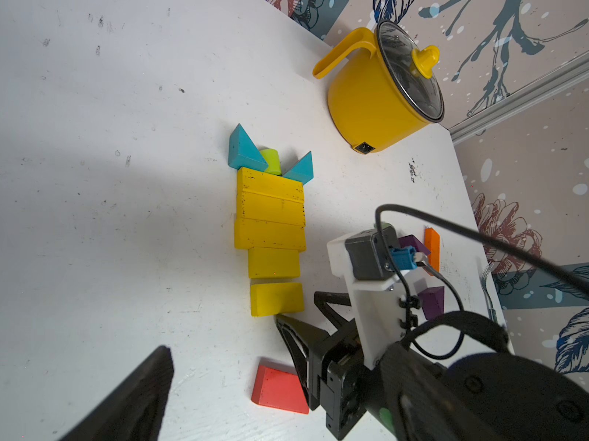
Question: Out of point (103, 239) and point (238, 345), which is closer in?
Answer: Looks like point (103, 239).

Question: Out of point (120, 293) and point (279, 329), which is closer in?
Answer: Looks like point (120, 293).

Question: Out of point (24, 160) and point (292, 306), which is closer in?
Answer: Looks like point (24, 160).

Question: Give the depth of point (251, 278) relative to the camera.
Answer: It's about 0.264 meters away.

